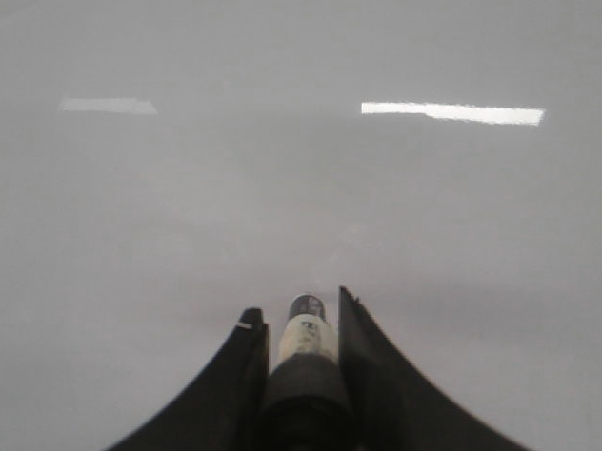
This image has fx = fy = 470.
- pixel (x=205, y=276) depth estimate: 22.7 centimetres
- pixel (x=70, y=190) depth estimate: 23.1 centimetres
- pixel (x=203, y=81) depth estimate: 20.9 centimetres
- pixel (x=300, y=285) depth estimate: 22.0 centimetres
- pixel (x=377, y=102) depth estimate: 19.8 centimetres
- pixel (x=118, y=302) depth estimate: 23.8 centimetres
